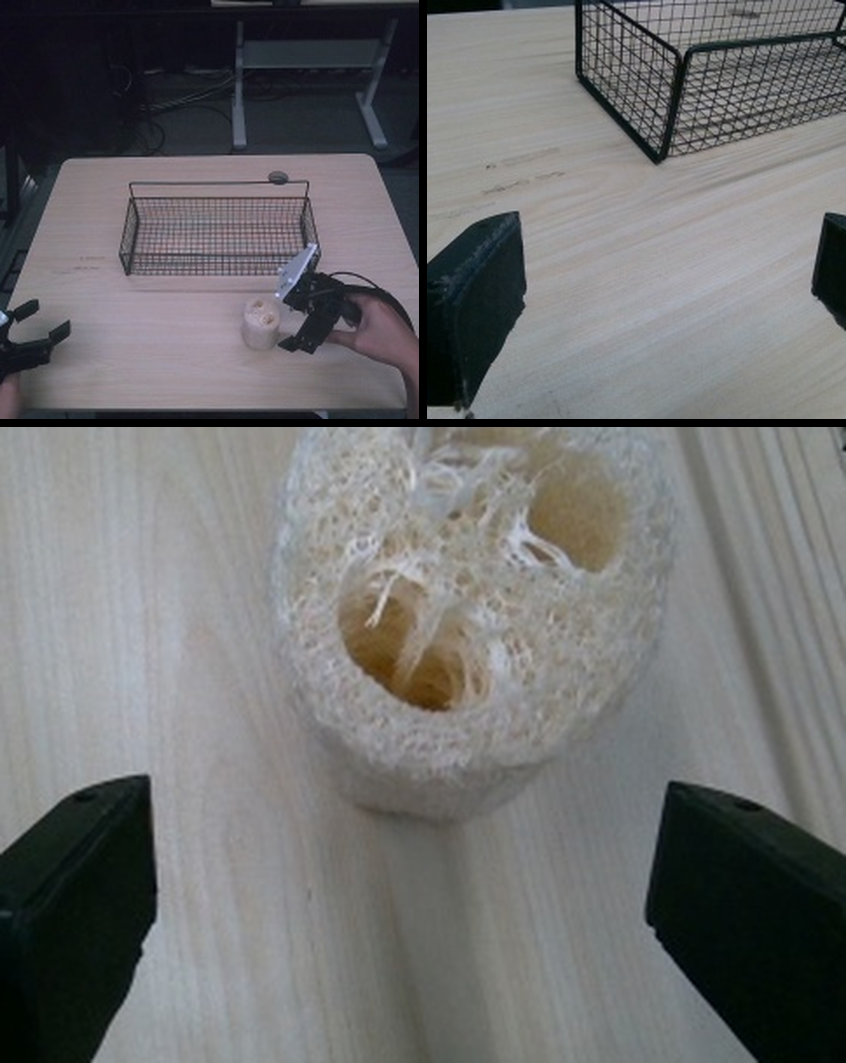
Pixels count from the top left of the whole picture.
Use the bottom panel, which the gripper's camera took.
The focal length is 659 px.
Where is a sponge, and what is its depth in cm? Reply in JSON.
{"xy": [476, 614], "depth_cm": 9.2}
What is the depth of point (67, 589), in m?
0.180
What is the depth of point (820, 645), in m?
0.164
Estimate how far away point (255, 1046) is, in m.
0.162
